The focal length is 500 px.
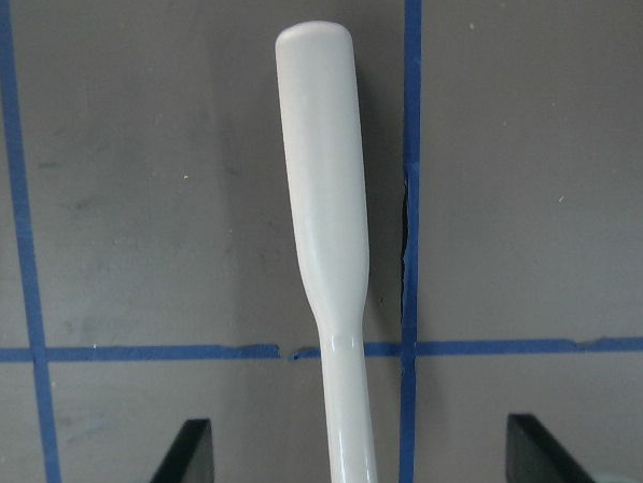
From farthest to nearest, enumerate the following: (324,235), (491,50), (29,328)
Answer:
(29,328)
(491,50)
(324,235)

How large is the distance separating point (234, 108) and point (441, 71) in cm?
12.2

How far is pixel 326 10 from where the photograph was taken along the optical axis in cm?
28.5

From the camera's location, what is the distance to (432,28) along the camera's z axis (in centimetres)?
28.7

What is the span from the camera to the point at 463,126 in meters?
0.30

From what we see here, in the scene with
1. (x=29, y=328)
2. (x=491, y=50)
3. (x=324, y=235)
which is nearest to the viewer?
(x=324, y=235)

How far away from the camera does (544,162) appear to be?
0.30 m

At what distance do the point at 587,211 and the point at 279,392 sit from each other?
0.732 ft

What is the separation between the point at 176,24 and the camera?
0.936 ft

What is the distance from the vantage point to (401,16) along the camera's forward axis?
0.29 metres

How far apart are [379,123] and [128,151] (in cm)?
14.9

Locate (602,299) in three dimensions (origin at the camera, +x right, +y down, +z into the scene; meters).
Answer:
(0.178, 0.036, 0.316)

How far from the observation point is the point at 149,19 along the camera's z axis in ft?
0.93

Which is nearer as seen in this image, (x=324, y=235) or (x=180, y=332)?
(x=324, y=235)

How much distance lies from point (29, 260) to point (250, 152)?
152 millimetres

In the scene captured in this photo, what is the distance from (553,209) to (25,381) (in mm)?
349

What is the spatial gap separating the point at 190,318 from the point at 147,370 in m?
0.04

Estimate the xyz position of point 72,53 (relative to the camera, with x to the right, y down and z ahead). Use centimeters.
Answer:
(-14.2, -10.8, 28.7)

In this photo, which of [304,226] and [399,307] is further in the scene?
[399,307]

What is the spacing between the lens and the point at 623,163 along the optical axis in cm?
30.2

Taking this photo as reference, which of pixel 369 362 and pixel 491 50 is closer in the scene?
pixel 491 50

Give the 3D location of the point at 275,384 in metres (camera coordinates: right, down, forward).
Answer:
(-0.030, 0.092, 0.321)

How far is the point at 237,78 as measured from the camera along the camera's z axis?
11.44 inches
